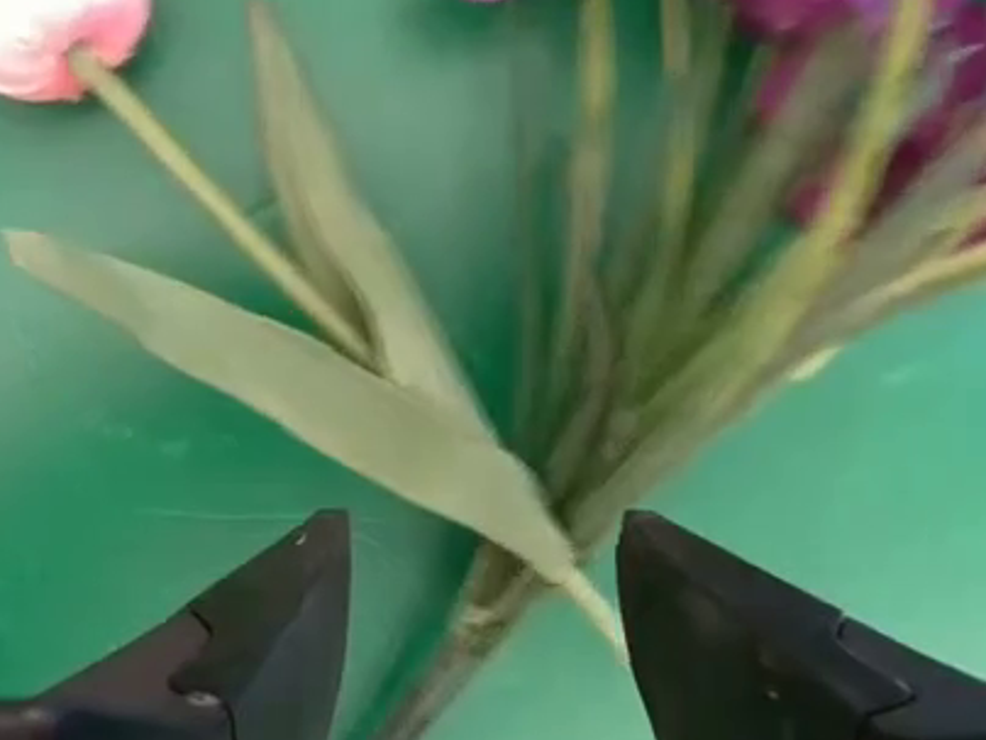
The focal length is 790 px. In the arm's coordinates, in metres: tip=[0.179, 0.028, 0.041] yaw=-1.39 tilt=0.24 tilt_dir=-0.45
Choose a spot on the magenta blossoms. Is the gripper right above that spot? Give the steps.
Magenta blossoms: at (967, 30)
Where the gripper would land: (424, 491)
Gap right in the picture ≈ 0.092 m
Gap up in the picture ≈ 0.077 m
Picture right, in the arm's axes = (cos(yaw), sin(yaw)) = (cos(-1.39), sin(-1.39)) = (0.180, -0.984)
Picture up, in the arm's axes = (-sin(yaw), cos(yaw)) = (0.984, 0.180)
Move = gap right · picture right + gap up · picture up = 0.092 · (0.180, -0.984) + 0.077 · (0.984, 0.180) = (0.092, -0.077) m
New position = tip + move = (0.179, 0.028) + (0.092, -0.077) = (0.271, -0.049) m
Distance to move = √(0.092² + (-0.077)²) = 0.120 m
Lined up (within 0.02 m)? 0.120 ≥ 0.02, so no
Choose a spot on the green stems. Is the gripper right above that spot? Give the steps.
Green stems: at (508, 587)
Where the gripper would land: (424, 491)
Gap right in the picture ≈ 0.020 m
Gap up in the picture ≈ -0.025 m
Picture right, in the arm's axes = (cos(yaw), sin(yaw)) = (cos(-1.39), sin(-1.39)) = (0.180, -0.984)
Picture up, in the arm's axes = (-sin(yaw), cos(yaw)) = (0.984, 0.180)
Move = gap right · picture right + gap up · picture up = 0.020 · (0.180, -0.984) + (-0.025) · (0.984, 0.180) = (-0.021, -0.024) m
New position = tip + move = (0.179, 0.028) + (-0.021, -0.024) = (0.158, 0.004) m
Distance to move = √((-0.021)² + (-0.024)²) = 0.032 m
Lined up (within 0.02 m)? 0.032 ≥ 0.02, so no
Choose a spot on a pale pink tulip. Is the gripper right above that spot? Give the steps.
Pale pink tulip: at (18, 15)
Where the gripper would land: (424, 491)
Gap right in the picture ≈ -0.062 m
Gap up in the picture ≈ 0.077 m
Picture right, in the arm's axes = (cos(yaw), sin(yaw)) = (cos(-1.39), sin(-1.39)) = (0.180, -0.984)
Picture up, in the arm's axes = (-sin(yaw), cos(yaw)) = (0.984, 0.180)
Move = gap right · picture right + gap up · picture up = -0.062 · (0.180, -0.984) + 0.077 · (0.984, 0.180) = (0.065, 0.075) m
New position = tip + move = (0.179, 0.028) + (0.065, 0.075) = (0.244, 0.103) m
Distance to move = √(0.065² + 0.075²) = 0.099 m
Lined up (within 0.02 m)? 0.099 ≥ 0.02, so no
